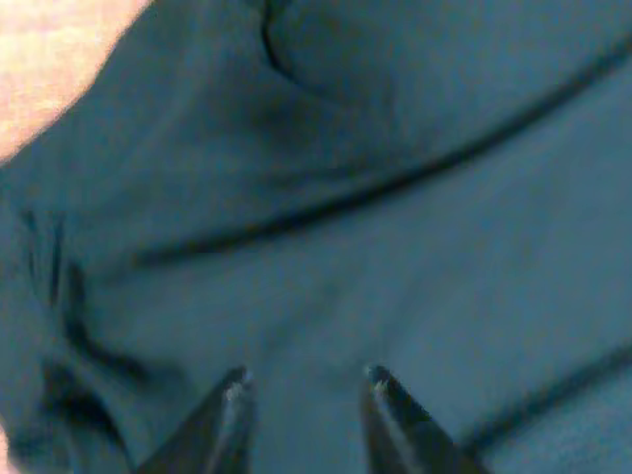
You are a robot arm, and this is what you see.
I want to know how far point (42, 231) is from the camera. In mm, please. -> 266mm.
How far is point (591, 178) from me, looking through this camera, in mm? -> 276mm.
Work out how far point (132, 148) is from point (306, 100). In mm, please. -> 115mm.
Depth of point (306, 100) from the viewer, in mm? -> 274mm.
Say how far point (42, 231) is from point (564, 183). In mm, please. -> 333mm.
how far is point (266, 127) from point (223, 162) in real life
In mm, please. -> 36mm.
Let me know whether point (132, 148) is farther from the camera than 100mm. Answer yes or no. -> Yes.
